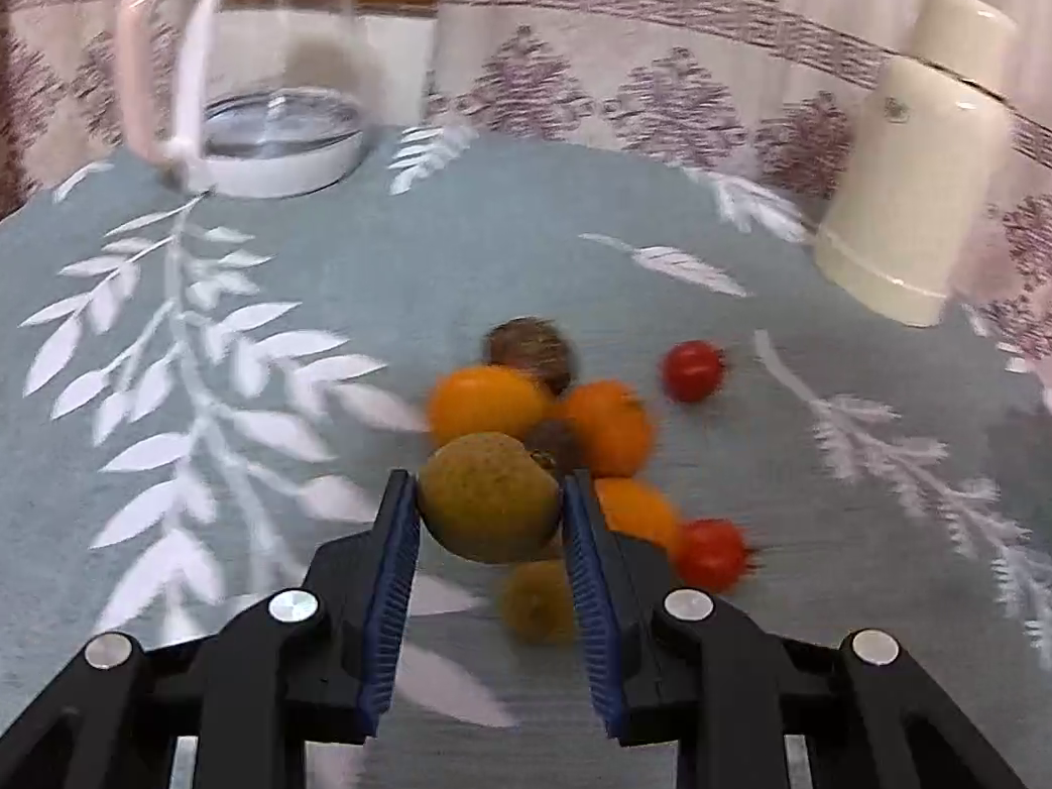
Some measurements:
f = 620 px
Operator: How wide should I open the fingers to get around the small yellow fruit @ [489, 504]?
a) 82 mm
b) 27 mm
c) 47 mm
Robot: b)
Operator: For the small yellow fruit @ [489, 504] and the dark brown fruit @ [529, 345], which is farther from the camera?
a) the dark brown fruit
b) the small yellow fruit
Robot: a)
Operator: If you measured straight from the pink handle @ [130, 49] to the small yellow fruit @ [489, 504] with a ruler, what would you get?
a) 1536 mm
b) 724 mm
c) 161 mm
d) 341 mm
Robot: d)
